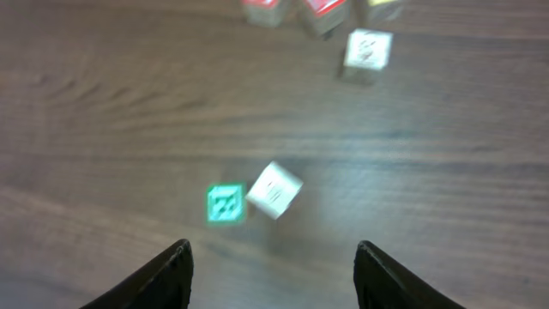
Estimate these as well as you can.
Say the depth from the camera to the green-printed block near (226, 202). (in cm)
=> 21.7 cm, roughly.
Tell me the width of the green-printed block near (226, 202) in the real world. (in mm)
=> 31 mm or so.
